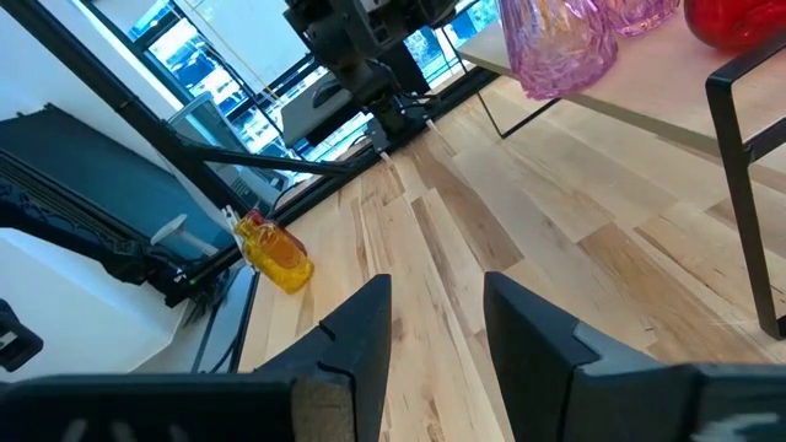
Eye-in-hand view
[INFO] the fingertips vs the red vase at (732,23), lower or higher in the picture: Lower
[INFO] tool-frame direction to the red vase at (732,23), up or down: Up
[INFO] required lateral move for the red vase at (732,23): Right
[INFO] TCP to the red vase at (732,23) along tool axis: 12.2 cm
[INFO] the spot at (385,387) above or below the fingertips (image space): Below
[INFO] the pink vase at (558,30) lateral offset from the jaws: Right 9.5 cm
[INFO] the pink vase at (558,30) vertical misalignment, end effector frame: Up 8.3 cm
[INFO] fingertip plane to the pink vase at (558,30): 20.3 cm
